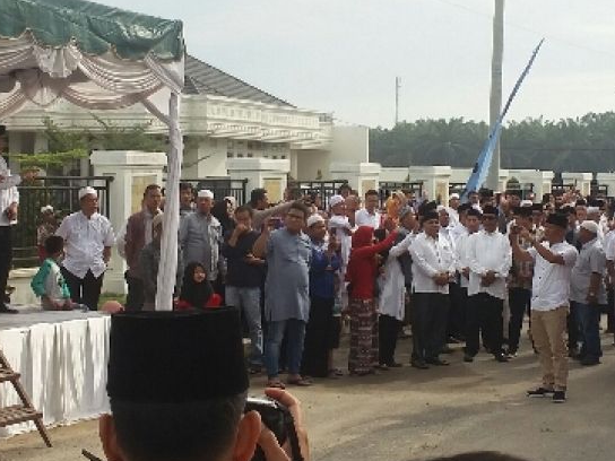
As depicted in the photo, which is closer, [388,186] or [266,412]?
[266,412]

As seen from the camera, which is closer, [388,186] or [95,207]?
[95,207]

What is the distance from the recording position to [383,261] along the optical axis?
1293 cm

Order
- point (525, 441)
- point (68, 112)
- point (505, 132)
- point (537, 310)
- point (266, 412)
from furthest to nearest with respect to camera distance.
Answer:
point (505, 132) > point (68, 112) > point (537, 310) > point (525, 441) > point (266, 412)

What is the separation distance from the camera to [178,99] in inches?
435

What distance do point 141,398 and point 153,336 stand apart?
0.13 metres

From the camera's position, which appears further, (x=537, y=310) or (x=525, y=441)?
(x=537, y=310)

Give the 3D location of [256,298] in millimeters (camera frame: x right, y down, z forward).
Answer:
(-533, 706, 11727)

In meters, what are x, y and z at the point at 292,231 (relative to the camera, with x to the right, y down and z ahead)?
(-0.16, 0.00, 11.63)

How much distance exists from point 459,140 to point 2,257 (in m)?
70.5

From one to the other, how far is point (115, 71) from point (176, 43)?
82 cm

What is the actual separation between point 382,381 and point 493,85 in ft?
50.5

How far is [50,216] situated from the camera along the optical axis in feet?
46.7

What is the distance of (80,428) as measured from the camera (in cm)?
967

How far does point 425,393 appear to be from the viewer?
37.1 ft

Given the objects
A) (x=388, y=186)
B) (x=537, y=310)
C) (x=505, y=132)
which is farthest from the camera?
(x=505, y=132)

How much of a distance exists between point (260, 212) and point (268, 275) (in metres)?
1.18

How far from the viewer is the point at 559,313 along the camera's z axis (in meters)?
10.6

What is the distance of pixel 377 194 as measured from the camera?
17776 mm

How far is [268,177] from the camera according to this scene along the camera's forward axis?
67.3 ft

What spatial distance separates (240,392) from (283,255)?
9.35m

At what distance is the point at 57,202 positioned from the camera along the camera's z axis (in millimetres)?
15848

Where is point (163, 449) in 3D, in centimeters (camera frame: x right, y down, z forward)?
(-27, 41, 212)
